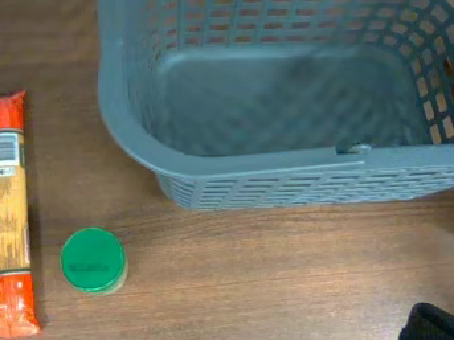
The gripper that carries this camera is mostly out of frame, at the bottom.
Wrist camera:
What's the depth of the green-lidded jar at (93, 258) in this frame? Answer in a sentence.
The camera is separated from the green-lidded jar at (93, 258) by 44.6 cm.
Quick one: lateral offset from the jaws to the green-lidded jar at (93, 258)? Answer in a sentence.
Relative to the jaws, the side-to-side position of the green-lidded jar at (93, 258) is 9.3 cm left.
